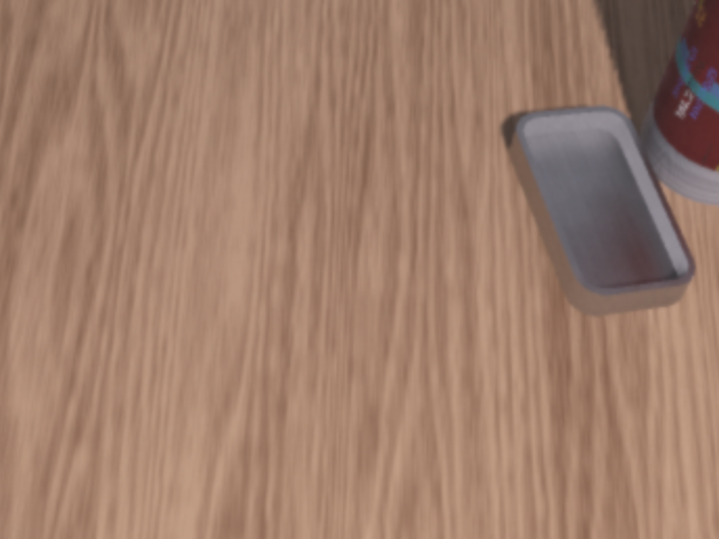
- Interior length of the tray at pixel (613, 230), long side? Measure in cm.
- roughly 6.3 cm
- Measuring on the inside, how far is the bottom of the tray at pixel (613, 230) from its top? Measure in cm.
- roughly 0.8 cm
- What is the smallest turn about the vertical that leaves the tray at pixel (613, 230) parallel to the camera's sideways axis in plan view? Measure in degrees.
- roughly 75 degrees
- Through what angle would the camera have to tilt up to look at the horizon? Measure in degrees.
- roughly 52 degrees
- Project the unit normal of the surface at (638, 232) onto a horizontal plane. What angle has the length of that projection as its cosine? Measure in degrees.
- roughly 90 degrees
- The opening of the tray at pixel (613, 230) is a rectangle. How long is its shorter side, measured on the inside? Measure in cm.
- roughly 3.3 cm
